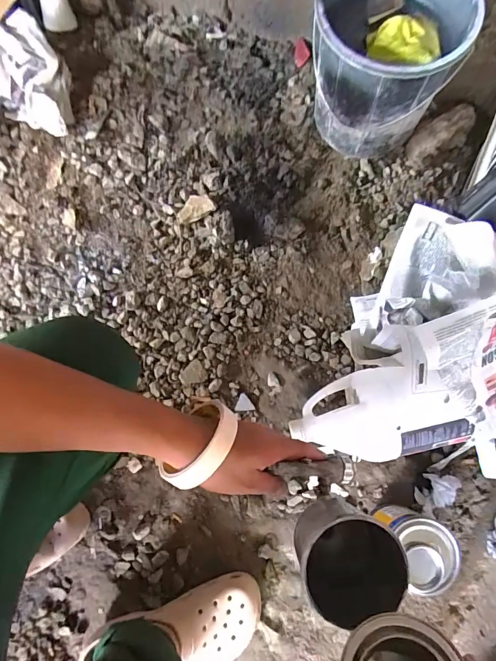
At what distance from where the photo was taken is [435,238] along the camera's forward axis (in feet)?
1.952

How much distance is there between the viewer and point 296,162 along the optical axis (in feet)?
2.863

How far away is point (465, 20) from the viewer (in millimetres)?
683

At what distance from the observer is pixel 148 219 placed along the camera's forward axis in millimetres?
865

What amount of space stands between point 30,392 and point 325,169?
0.764 metres

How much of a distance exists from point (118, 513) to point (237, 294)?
1.537 ft

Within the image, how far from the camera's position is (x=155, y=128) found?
3.027 feet

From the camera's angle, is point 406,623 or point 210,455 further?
point 210,455

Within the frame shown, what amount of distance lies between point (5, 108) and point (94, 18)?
0.411 m

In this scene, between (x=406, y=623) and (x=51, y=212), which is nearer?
(x=406, y=623)

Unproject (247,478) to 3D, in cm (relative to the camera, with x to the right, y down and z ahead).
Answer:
(0.0, 13.9, 34.5)

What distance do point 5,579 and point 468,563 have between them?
0.649 meters

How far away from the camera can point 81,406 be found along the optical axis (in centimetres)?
33.0

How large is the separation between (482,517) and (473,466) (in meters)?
0.086

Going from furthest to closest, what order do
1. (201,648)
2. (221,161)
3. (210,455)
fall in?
1. (221,161)
2. (201,648)
3. (210,455)

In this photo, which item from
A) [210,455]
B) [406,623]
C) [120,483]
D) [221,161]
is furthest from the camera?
[221,161]

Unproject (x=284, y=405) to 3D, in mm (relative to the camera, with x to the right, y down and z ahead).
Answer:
(71, 148, 722)

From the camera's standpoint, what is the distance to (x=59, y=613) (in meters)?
0.608

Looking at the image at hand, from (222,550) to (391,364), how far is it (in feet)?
1.417

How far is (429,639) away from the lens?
213 mm

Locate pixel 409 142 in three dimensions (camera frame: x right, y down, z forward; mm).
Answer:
(344, -390, 854)

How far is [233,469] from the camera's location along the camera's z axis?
0.339 m

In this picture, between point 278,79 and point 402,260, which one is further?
point 278,79
